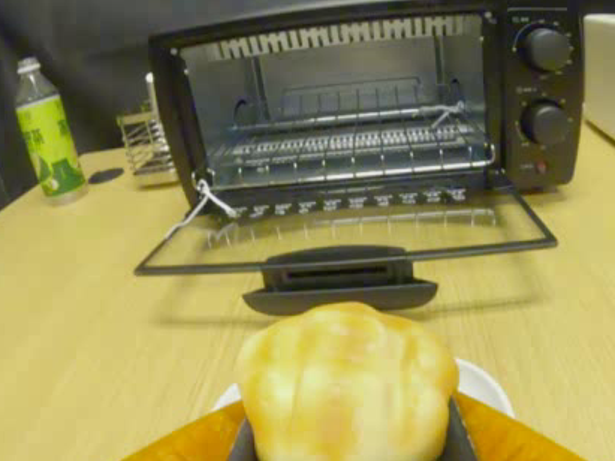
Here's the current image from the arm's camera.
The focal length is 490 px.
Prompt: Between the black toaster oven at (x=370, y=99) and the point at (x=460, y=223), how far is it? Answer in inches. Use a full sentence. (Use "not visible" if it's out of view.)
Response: The distance separating the point at (x=460, y=223) and the black toaster oven at (x=370, y=99) is roughly 10.0 in.

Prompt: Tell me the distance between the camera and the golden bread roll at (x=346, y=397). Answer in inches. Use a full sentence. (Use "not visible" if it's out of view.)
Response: Relative to the camera, the golden bread roll at (x=346, y=397) sits at a depth of 4.6 in.

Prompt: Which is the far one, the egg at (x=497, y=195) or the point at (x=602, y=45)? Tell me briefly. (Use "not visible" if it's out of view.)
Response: not visible

